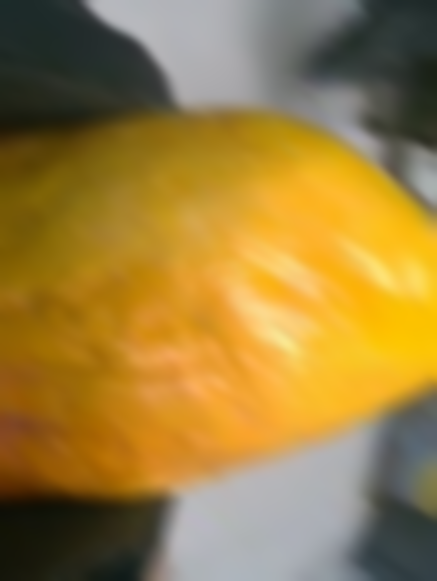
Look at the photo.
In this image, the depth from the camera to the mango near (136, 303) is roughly 6.5 centimeters.
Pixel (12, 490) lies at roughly 7.6 centimeters from the camera.
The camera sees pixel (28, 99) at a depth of 6.6 centimeters.
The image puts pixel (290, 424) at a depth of 7.5 centimeters.
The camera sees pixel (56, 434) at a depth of 7.0 centimeters.
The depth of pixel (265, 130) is 7.3 centimeters.
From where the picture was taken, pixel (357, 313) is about 7.2 centimeters away.
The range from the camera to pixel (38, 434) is 7.0 centimeters.
